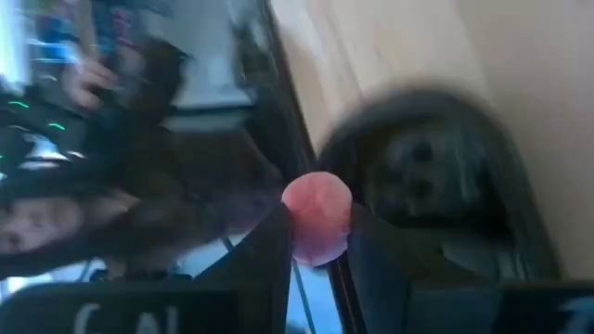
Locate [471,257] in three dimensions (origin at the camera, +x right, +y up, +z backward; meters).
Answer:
(0.088, -0.045, -0.149)

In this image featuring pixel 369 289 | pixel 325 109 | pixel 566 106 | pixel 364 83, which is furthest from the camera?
pixel 325 109

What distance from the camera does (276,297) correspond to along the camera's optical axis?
6.0 centimetres

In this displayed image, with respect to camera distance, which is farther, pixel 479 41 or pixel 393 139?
pixel 393 139

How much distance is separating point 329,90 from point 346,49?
1.63 inches

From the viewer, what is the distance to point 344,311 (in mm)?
243

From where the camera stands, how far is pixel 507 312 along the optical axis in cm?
3.9

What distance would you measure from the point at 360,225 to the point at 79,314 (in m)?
0.071

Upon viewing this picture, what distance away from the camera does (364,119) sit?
0.198 m

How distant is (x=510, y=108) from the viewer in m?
0.163

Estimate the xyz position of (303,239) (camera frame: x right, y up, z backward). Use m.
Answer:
(0.002, -0.023, -0.095)

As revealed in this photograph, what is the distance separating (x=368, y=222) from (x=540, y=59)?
136 mm

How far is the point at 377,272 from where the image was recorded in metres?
0.081

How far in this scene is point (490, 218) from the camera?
0.156m

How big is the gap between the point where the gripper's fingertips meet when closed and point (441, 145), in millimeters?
120

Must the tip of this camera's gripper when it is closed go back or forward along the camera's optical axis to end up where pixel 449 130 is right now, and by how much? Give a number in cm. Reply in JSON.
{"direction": "forward", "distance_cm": 7.4}

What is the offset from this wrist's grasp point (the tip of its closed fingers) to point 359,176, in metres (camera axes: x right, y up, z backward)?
(0.041, 0.010, -0.136)

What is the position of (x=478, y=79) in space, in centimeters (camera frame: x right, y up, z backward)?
(10.6, 5.1, -17.4)

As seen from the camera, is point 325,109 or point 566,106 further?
point 325,109

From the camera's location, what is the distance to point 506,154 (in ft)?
0.427

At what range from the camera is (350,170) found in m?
0.245

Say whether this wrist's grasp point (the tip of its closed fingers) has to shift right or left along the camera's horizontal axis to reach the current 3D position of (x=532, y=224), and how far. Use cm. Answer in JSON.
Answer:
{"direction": "right", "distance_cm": 8.7}

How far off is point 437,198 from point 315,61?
178 mm

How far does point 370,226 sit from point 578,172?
12.9cm

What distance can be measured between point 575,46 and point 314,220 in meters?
0.148

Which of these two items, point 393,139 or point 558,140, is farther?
point 393,139

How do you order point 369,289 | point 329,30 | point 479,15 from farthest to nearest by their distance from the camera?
point 329,30 > point 479,15 > point 369,289
